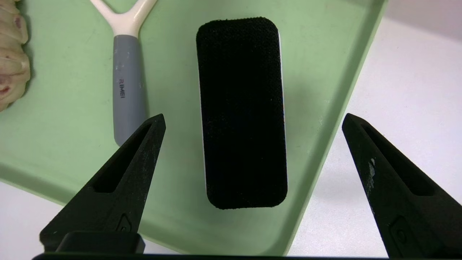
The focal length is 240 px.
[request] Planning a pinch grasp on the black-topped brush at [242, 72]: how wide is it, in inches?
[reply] 2.2 inches
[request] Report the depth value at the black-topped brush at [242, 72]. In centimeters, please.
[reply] 15.7 centimeters
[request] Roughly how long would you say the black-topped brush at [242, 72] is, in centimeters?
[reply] 12.7 centimeters
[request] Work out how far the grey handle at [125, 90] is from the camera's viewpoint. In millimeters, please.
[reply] 168 millimeters
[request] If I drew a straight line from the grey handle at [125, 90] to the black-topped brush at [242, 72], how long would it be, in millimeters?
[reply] 85 millimeters
